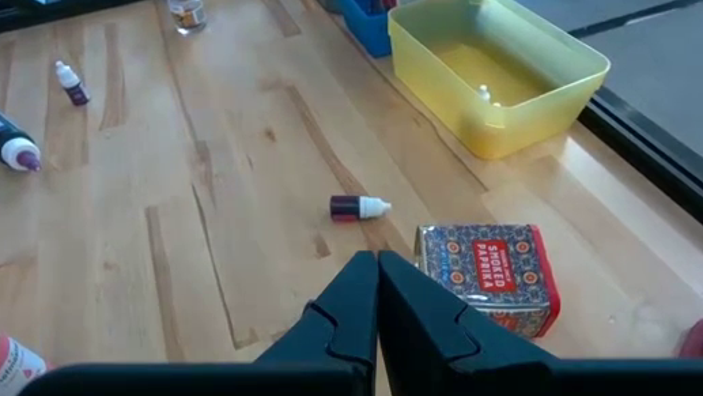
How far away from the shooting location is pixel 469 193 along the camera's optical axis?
377 millimetres

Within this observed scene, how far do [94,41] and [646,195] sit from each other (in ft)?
2.116

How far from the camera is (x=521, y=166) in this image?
394mm

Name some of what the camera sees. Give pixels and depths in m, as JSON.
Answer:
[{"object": "dark bottle", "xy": [358, 207], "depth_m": 0.352}, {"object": "patterned tin", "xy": [487, 274], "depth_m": 0.277}]

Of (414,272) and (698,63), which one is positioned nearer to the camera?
(414,272)

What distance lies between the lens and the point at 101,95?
1.605 ft

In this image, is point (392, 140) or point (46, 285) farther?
point (392, 140)

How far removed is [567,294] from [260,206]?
0.246 meters

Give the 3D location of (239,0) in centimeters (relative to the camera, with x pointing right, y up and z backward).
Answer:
(-15.7, 27.7, -61.9)

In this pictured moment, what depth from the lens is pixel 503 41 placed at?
48.4 cm

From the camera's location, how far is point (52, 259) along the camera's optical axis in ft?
1.144

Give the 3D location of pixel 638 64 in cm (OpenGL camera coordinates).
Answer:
(119.0, 55.3, -185.7)

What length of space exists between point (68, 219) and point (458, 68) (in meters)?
0.414

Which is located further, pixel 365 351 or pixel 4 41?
pixel 4 41

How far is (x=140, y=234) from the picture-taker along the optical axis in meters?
0.362

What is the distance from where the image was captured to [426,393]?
2.79 inches

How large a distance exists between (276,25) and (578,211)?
420mm

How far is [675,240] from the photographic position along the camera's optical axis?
0.340 metres
